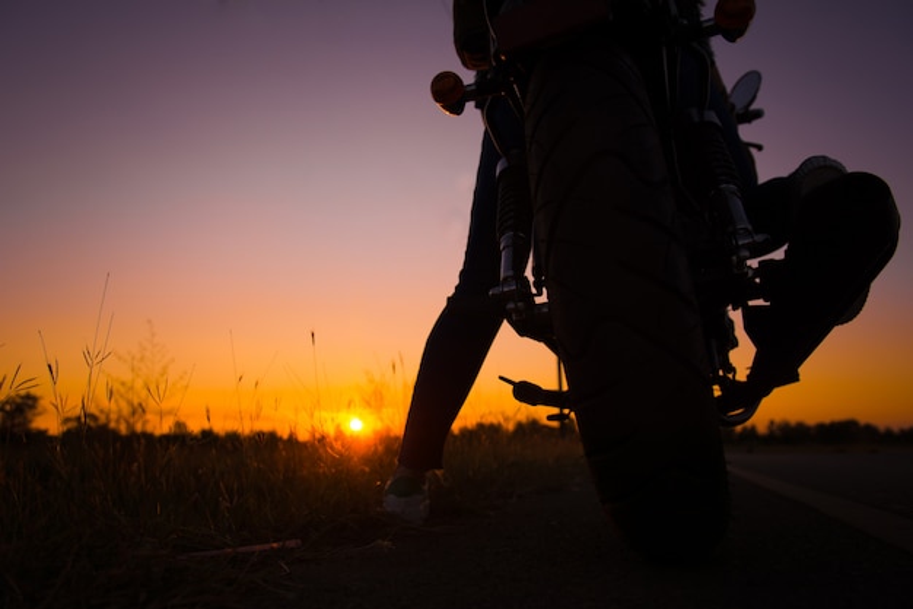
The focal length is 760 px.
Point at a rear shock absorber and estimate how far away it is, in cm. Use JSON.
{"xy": [514, 218], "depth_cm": 112.2}
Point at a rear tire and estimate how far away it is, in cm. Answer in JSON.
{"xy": [626, 303], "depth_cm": 83.6}
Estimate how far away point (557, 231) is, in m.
0.894
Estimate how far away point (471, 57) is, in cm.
120.7
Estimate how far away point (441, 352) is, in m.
1.379
